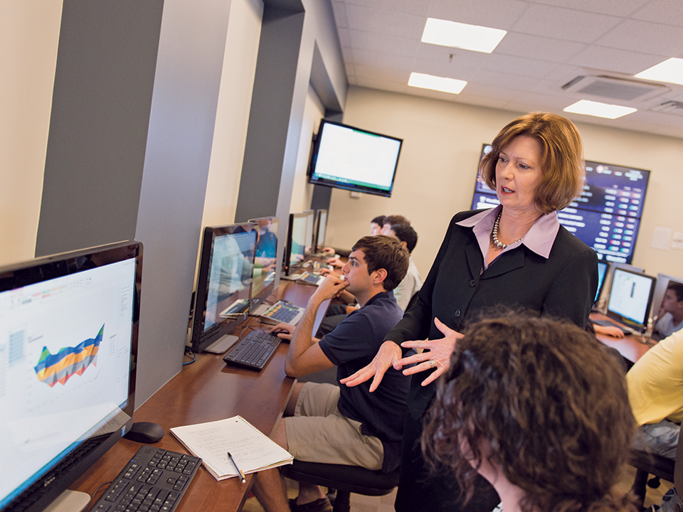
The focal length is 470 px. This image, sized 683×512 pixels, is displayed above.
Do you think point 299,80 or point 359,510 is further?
point 299,80

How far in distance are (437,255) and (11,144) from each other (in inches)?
44.8

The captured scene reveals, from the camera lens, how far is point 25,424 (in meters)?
0.73

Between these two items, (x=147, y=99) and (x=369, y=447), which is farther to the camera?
(x=369, y=447)

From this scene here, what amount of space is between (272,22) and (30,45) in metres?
1.84

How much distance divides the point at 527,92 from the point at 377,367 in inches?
175

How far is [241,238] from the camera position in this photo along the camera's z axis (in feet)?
6.32

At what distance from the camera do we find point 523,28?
125 inches

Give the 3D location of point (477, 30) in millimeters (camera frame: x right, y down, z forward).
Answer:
(996, -1651, 3411)

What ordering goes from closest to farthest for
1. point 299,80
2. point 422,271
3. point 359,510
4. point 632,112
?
1. point 359,510
2. point 299,80
3. point 632,112
4. point 422,271

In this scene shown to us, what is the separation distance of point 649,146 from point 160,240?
6.12m

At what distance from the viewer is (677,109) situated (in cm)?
436

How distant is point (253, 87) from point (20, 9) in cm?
176

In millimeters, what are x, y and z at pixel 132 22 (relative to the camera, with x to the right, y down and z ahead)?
(-492, -553, 1145)

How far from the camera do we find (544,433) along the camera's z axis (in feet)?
1.84

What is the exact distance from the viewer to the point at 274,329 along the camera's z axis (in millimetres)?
2129

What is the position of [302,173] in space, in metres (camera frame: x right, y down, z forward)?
(-0.38, -0.81, 4.62)

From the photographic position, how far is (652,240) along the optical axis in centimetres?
561

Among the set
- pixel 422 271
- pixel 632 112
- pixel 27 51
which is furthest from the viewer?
pixel 422 271

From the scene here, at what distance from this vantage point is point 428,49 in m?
3.95

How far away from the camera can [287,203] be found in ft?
10.4

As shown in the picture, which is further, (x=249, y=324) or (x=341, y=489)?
(x=249, y=324)

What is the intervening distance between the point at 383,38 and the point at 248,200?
200cm
